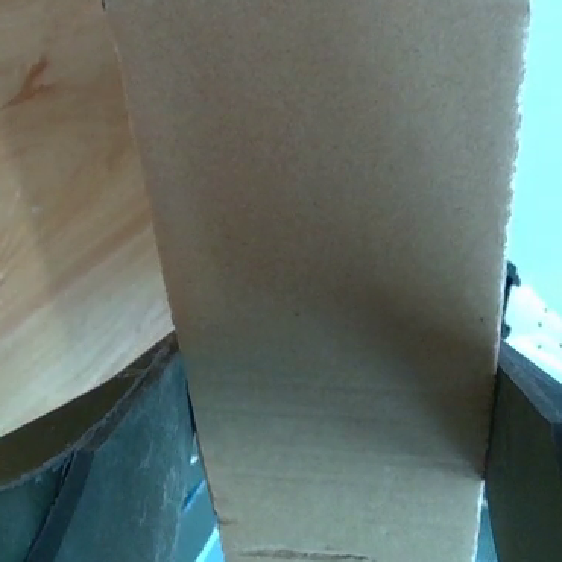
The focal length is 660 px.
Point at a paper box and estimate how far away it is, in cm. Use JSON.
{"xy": [321, 35], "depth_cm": 8.5}
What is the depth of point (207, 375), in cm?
11.8
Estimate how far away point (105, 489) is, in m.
0.09
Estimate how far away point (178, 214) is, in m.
0.10
